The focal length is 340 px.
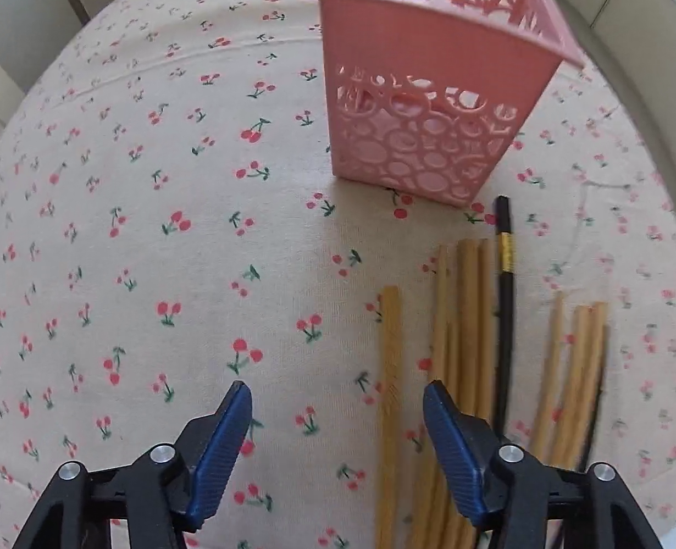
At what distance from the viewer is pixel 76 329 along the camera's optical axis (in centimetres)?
14.1

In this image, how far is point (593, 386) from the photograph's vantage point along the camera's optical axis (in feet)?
0.426

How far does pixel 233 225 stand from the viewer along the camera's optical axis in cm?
15.7

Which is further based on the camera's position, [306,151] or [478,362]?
[306,151]

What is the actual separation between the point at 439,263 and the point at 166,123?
179 millimetres

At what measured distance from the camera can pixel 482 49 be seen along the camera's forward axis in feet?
0.238

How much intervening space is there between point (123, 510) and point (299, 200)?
144mm

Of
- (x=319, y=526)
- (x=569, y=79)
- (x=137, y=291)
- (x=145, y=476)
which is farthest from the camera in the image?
(x=569, y=79)

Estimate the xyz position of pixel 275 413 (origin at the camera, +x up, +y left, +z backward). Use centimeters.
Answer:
(-5.8, 2.6, -13.3)

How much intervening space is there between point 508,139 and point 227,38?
0.217m

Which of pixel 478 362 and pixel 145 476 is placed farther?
pixel 478 362

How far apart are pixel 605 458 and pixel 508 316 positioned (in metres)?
0.107

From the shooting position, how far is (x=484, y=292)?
143mm

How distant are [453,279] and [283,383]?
0.289 feet

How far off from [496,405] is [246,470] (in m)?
0.114

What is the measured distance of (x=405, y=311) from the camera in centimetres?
14.5

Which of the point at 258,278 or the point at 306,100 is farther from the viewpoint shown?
the point at 306,100

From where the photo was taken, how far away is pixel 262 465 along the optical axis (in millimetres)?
126

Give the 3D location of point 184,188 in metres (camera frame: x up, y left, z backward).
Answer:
(0.047, 0.081, -0.163)

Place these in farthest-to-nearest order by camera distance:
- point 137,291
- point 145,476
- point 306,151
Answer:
point 306,151 > point 137,291 > point 145,476

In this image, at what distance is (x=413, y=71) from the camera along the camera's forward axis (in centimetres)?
9.1

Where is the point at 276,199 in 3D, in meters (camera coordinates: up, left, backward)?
(0.037, 0.030, -0.161)

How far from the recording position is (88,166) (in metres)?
0.171
